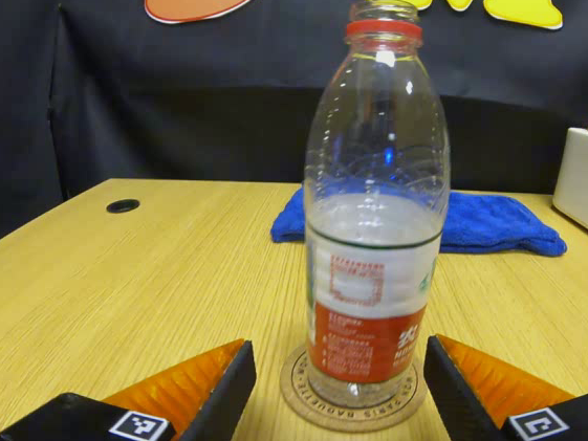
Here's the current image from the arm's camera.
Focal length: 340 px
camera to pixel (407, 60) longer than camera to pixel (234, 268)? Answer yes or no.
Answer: no
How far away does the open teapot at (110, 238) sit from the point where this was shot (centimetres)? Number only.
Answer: no open teapot in this image
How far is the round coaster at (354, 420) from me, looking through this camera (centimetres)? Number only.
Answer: 14.7
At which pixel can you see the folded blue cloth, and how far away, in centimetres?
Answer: (504, 223), 33.6 centimetres
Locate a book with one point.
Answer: book not visible
